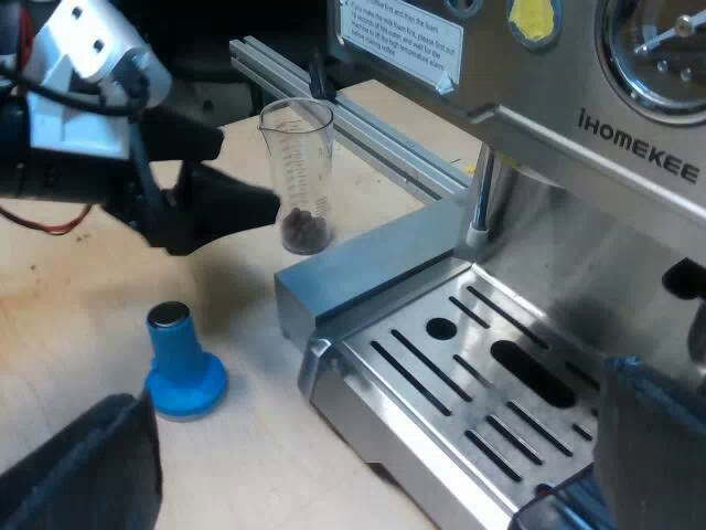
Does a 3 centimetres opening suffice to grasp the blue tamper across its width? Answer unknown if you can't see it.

no

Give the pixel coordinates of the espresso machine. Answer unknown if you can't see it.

[618, 145]

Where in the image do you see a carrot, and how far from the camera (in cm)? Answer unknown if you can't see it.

unknown

